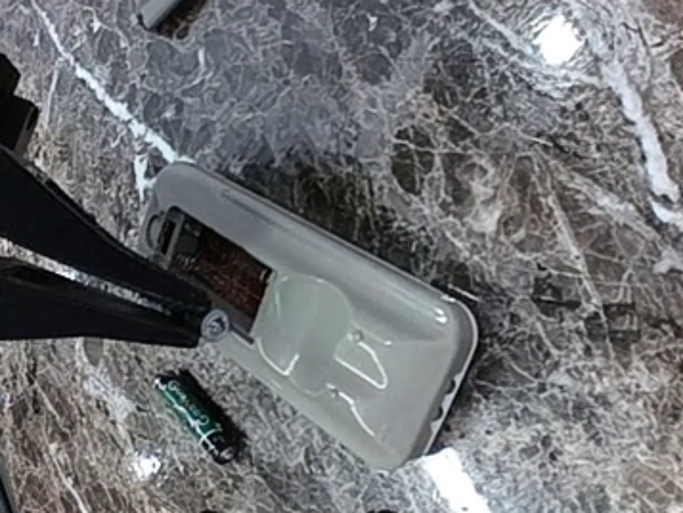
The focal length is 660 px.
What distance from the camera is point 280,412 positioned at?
0.689 feet

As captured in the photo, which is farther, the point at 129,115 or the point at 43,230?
the point at 129,115

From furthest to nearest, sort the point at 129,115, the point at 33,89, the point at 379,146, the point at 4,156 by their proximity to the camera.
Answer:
the point at 33,89
the point at 129,115
the point at 379,146
the point at 4,156

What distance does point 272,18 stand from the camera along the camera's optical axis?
0.733 feet

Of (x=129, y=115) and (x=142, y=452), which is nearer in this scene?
(x=142, y=452)

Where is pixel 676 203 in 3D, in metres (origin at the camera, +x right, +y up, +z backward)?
(0.079, 0.011, -0.141)

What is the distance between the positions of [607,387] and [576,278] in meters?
0.028

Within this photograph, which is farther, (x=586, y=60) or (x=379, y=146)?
(x=379, y=146)

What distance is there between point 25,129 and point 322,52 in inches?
3.97

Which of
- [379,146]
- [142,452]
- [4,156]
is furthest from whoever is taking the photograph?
[142,452]

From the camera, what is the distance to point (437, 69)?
0.182 m

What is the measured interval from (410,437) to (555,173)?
0.076 meters

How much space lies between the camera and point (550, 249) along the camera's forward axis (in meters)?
0.160

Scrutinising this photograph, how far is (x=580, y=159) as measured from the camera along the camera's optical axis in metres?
0.156

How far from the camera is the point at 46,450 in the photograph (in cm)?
30.2

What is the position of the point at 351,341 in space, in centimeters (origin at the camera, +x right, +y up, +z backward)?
(0.3, -2.2, -17.0)

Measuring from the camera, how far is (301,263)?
0.179 meters

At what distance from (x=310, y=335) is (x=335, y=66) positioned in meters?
0.087

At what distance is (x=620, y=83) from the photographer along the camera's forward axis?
150mm

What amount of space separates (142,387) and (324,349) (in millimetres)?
115

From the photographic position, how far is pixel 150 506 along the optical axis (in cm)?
24.8

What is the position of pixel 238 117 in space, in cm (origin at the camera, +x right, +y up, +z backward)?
(-3.7, 5.0, -23.0)

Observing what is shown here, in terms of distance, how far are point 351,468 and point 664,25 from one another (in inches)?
5.93
